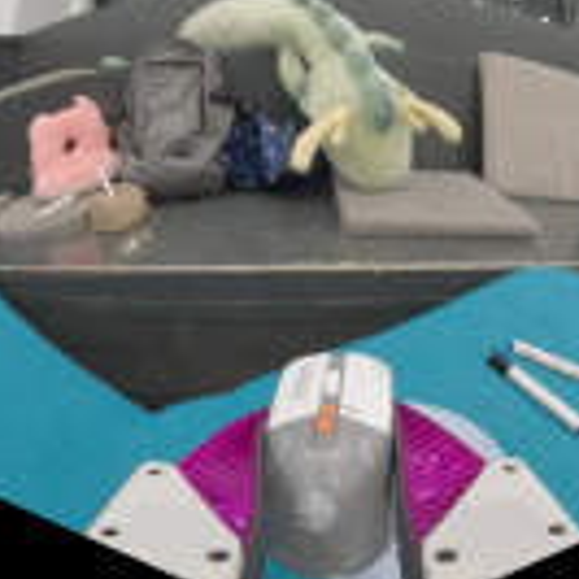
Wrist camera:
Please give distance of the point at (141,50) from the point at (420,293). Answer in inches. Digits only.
62

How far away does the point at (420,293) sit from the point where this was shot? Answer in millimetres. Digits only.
641

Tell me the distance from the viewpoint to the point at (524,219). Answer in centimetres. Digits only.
73

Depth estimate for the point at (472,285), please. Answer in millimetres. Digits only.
627

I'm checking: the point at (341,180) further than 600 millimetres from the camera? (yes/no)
Yes

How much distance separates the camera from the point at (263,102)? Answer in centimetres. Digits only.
101

